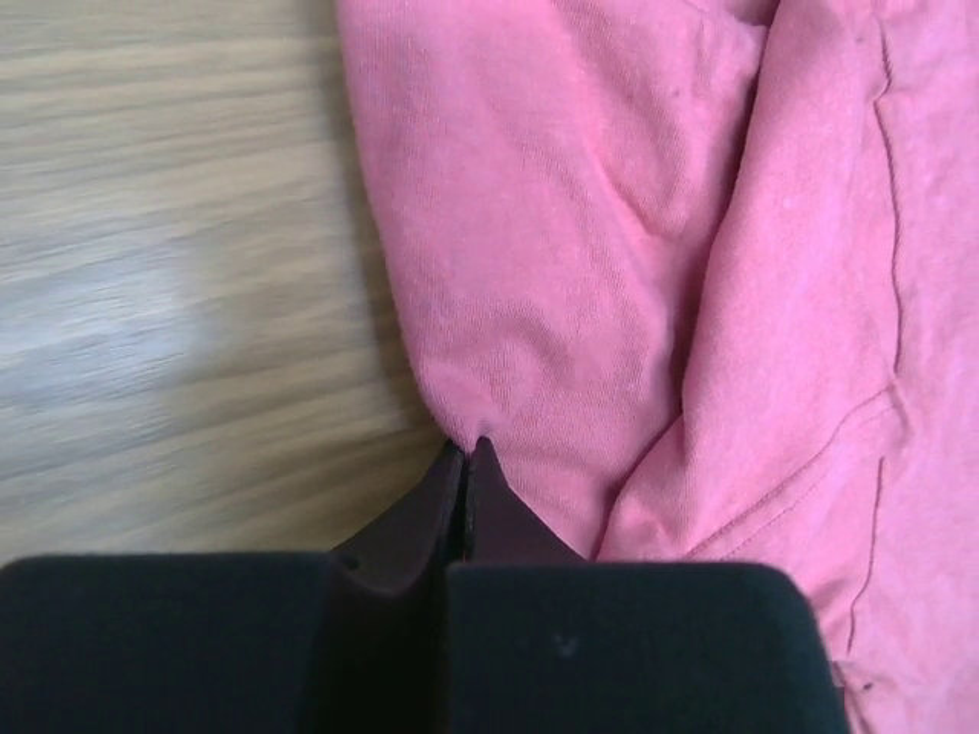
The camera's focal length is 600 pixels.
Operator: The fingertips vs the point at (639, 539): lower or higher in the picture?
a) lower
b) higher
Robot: b
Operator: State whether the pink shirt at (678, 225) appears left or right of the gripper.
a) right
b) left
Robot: a
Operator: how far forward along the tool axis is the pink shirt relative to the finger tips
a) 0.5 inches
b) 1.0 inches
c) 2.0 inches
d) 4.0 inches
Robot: c
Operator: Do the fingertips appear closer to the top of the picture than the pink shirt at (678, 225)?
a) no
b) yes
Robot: a
